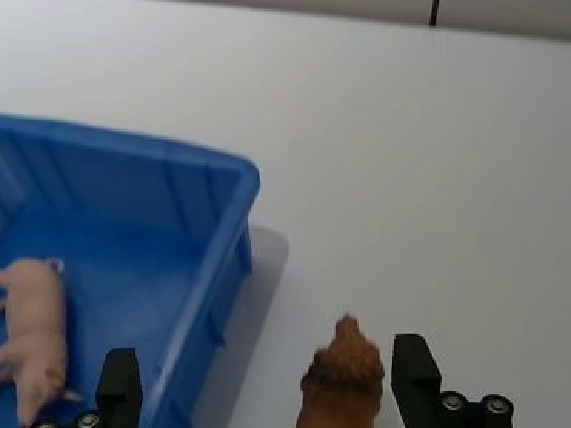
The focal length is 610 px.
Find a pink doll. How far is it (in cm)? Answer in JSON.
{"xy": [34, 324], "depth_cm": 30.7}
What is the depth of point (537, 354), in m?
0.305
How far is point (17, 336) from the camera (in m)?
0.303
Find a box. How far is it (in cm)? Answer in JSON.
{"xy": [114, 139], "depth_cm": 33.1}
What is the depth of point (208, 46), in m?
0.482
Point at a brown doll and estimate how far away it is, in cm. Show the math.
Pixel: (343, 394)
Opposite edges: (301, 395), (379, 409)
Apparent size = √((379 − 301)² + (409 − 395)²) = 79 px
Physical size ≈ 3.2 cm
Distance = focal length × physical size ÷ apparent size = 610 × 3.2 ÷ 79 = 24.7 cm
